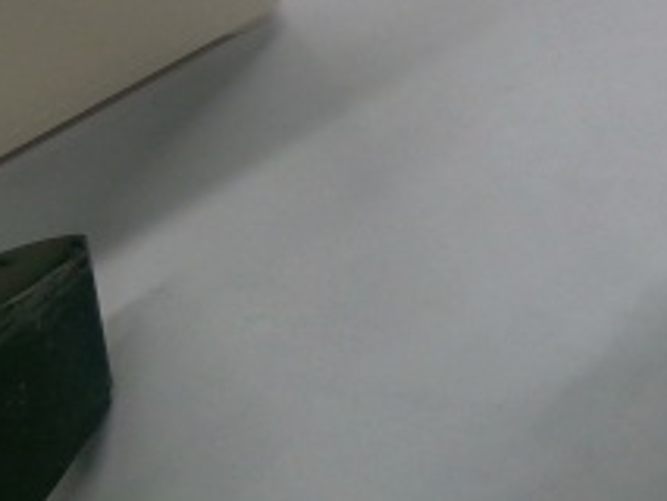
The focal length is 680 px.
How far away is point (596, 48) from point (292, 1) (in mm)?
56

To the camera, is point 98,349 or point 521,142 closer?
point 98,349

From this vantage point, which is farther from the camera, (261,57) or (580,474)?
(261,57)

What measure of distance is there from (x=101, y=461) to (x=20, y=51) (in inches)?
2.28

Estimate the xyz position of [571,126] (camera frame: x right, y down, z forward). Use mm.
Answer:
(41, -21, 113)

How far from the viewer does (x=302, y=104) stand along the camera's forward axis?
118mm

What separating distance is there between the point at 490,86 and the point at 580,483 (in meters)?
0.067

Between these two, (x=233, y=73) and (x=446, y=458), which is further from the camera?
(x=233, y=73)

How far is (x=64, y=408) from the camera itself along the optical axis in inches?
3.01

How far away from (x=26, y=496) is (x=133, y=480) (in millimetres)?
23

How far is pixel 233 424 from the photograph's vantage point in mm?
94

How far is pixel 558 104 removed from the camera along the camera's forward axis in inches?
4.53

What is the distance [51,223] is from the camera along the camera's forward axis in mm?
110

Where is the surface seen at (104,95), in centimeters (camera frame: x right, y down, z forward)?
(-3.7, -2.5, 11.5)

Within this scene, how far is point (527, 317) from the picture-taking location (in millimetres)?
98

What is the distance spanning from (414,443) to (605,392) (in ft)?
0.092

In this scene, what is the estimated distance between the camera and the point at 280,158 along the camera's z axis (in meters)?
0.113

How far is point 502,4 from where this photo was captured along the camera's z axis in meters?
0.125

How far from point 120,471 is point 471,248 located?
0.059 meters

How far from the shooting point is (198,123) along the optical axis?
0.117 metres

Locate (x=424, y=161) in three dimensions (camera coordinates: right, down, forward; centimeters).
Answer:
(1.5, -1.5, 11.1)
